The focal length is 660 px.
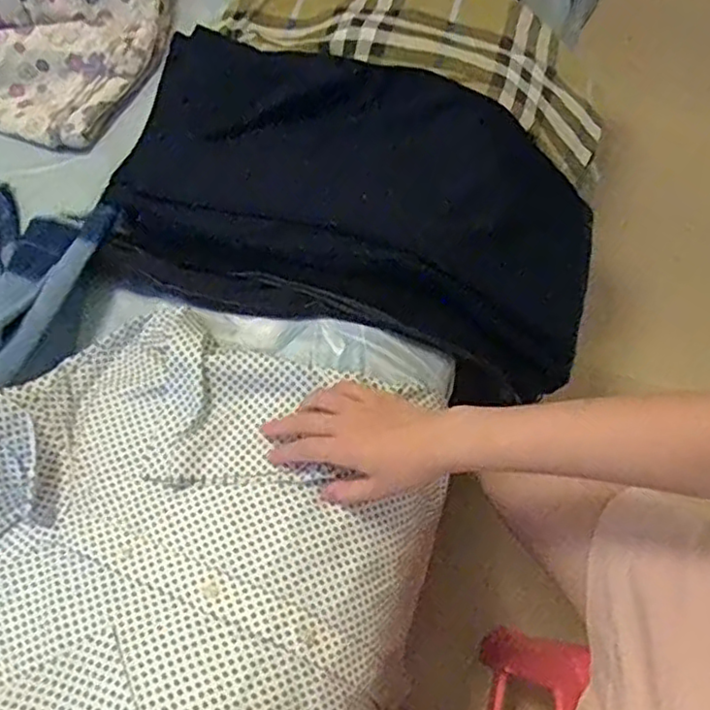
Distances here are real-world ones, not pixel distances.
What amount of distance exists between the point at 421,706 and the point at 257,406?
54.4cm

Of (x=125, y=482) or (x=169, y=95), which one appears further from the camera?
(x=169, y=95)

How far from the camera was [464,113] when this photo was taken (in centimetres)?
66.6

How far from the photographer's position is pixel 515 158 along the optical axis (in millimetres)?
690

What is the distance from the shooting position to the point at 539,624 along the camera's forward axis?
1.024 m

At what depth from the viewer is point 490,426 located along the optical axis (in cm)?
47.1

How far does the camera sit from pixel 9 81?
0.797m

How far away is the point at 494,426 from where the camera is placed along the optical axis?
0.470 m

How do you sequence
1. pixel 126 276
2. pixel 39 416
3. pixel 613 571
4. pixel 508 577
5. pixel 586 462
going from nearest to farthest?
1. pixel 586 462
2. pixel 613 571
3. pixel 39 416
4. pixel 126 276
5. pixel 508 577

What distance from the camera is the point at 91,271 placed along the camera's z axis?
25.22 inches

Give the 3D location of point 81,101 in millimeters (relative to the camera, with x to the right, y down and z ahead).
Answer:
(-314, -292, 762)

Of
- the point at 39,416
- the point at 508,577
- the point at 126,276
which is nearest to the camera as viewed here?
the point at 39,416

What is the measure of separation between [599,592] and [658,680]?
2.84 inches

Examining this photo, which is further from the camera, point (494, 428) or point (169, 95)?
point (169, 95)

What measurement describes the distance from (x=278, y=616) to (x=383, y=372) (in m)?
0.220

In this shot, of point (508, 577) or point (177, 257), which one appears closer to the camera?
point (177, 257)

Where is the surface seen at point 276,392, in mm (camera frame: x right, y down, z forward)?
(-67, 32, 568)

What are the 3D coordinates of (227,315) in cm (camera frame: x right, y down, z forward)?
(-12.0, -3.7, 62.2)

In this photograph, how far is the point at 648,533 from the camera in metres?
0.519

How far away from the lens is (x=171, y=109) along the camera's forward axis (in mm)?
651

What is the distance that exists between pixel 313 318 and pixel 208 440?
0.485 feet

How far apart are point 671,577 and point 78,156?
2.323 feet

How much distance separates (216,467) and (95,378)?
0.509 feet
